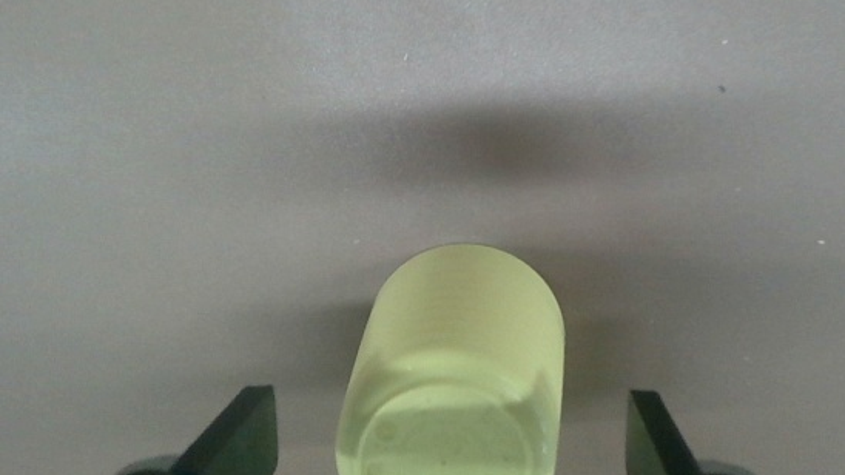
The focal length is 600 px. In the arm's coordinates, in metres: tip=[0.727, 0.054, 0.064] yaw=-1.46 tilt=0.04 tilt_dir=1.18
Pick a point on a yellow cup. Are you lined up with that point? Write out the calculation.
Yellow cup: at (447, 438)
Spot straight below the gripper: (458, 404)
Offset right in the image: about -0.001 m
Offset up in the image: about 0.000 m
Image right, in the arm's axes = (cos(yaw), sin(yaw)) = (cos(-1.46), sin(-1.46)) = (0.111, -0.994)
Image up, in the arm's axes = (-sin(yaw), cos(yaw)) = (0.994, 0.111)
Move = offset right * image right + offset up * image up = -0.001 * (0.111, -0.994) + 0.000 * (0.994, 0.111) = (0.000, 0.001) m
Goal = tip + move = (0.727, 0.054) + (0.000, 0.001) = (0.727, 0.055) m
Length of the move = sqrt(0.000^2 + 0.001^2) = 0.001 m
Lined up (within 0.02 m)? 0.001 < 0.02, so yes
